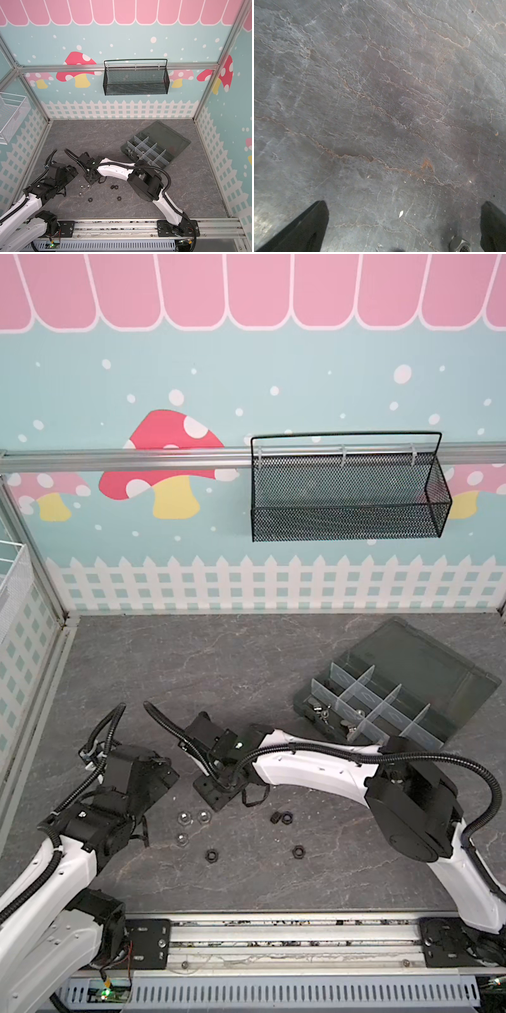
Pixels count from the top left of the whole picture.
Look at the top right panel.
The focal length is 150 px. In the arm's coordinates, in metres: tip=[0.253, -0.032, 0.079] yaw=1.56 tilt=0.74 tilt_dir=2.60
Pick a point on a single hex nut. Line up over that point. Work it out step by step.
Single hex nut: pixel (461, 249)
Where the gripper would land: (370, 186)
Offset right in the image ≈ 0.111 m
Offset up in the image ≈ -0.077 m
Image right, in the arm's axes = (cos(yaw), sin(yaw)) = (cos(1.56), sin(1.56)) = (0.011, 1.000)
Image up, in the arm's axes = (-sin(yaw), cos(yaw)) = (-1.000, 0.011)
Move = offset right * image right + offset up * image up = 0.111 * (0.011, 1.000) + (-0.077) * (-1.000, 0.011) = (0.078, 0.110) m
Target = tip + move = (0.253, -0.032) + (0.078, 0.110) = (0.331, 0.078) m
Length of the move = sqrt(0.078^2 + 0.110^2) = 0.135 m
Lined up before moving (within 0.02 m)? 0.135 >= 0.02, so no
